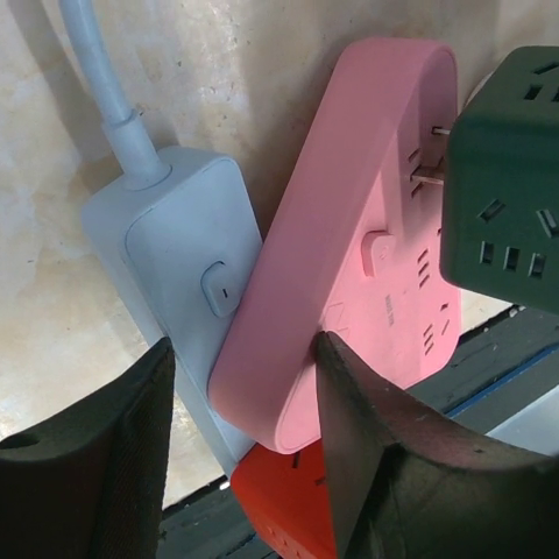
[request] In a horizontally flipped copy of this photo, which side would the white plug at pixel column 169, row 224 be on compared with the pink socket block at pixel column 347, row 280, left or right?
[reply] right
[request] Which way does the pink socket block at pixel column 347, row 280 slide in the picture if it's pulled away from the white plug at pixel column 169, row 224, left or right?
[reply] right
